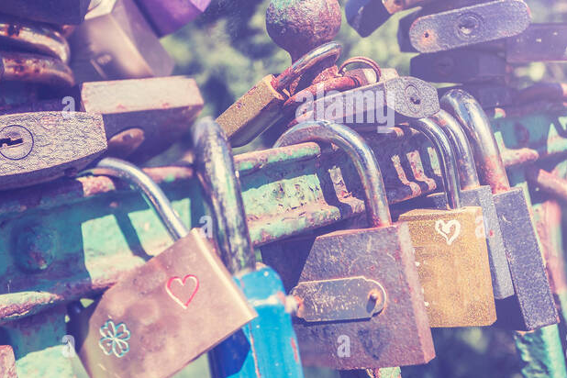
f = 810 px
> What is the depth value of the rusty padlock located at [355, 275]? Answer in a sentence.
Measured from the camera, the rusty padlock located at [355, 275] is 20.0 cm away.
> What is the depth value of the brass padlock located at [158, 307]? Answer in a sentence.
Measured from the camera, the brass padlock located at [158, 307] is 17.3 cm away.
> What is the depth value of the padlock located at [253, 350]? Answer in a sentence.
Measured from the camera, the padlock located at [253, 350] is 17.3 cm away.
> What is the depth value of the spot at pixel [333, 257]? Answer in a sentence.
Measured from the camera, the spot at pixel [333, 257] is 20.6 cm away.
